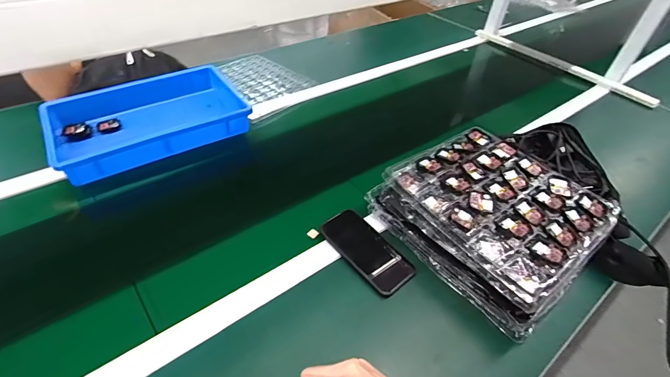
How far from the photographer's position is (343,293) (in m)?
0.515

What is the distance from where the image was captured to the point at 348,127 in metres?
1.402

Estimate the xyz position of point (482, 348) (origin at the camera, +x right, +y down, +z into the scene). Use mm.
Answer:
(203, 220, 488)

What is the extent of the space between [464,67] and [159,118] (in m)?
1.156

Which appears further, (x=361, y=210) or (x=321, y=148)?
(x=321, y=148)

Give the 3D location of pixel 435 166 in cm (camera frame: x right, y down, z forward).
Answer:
(17.1, -3.8, 60.0)

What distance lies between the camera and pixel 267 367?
0.469m

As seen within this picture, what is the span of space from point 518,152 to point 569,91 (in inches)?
26.71

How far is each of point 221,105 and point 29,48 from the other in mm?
437

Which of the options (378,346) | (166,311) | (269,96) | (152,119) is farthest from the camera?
(269,96)

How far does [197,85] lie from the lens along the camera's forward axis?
867 mm

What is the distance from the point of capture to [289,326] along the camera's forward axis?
49.6 centimetres

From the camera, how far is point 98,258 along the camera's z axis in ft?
2.380

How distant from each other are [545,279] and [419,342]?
0.189 m

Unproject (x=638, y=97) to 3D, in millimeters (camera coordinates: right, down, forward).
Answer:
(817, -246, 951)

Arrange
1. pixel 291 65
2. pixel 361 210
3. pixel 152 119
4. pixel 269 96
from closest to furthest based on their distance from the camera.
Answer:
pixel 361 210
pixel 152 119
pixel 269 96
pixel 291 65

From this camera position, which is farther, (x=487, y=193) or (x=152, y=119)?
(x=152, y=119)

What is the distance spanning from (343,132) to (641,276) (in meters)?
1.038

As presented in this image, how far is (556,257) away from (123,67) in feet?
3.082

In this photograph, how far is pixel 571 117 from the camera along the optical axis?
1.214 meters

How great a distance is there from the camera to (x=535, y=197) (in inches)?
22.15

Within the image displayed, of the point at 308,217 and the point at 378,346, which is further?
the point at 308,217

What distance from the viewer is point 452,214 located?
528mm
